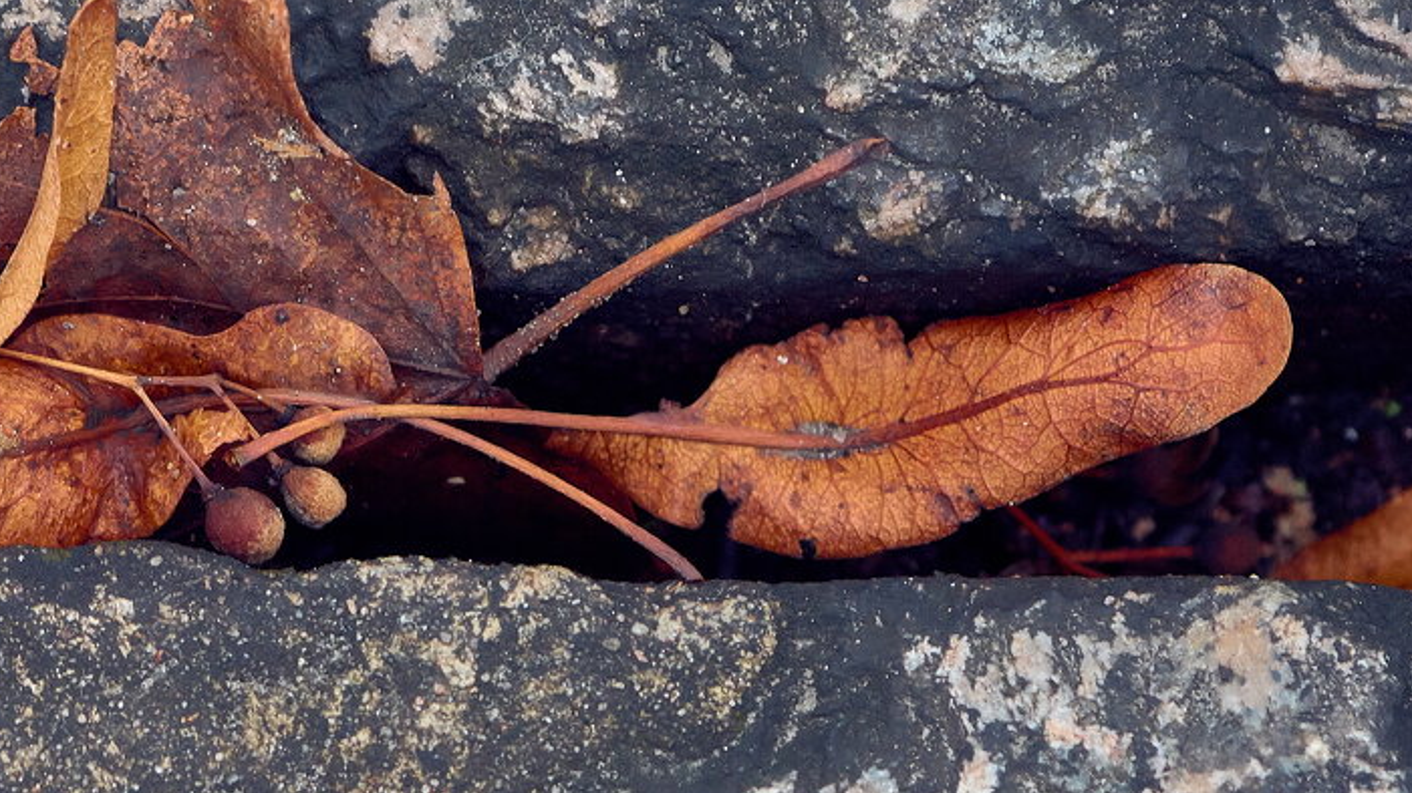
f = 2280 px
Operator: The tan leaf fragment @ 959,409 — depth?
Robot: Roughly 0.203 m from the viewpoint.
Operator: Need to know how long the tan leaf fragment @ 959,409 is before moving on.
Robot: 0.061 m, roughly.
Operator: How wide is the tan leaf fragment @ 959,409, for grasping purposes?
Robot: Probably around 0.017 m.
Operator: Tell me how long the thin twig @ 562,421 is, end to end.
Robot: 0.059 m.
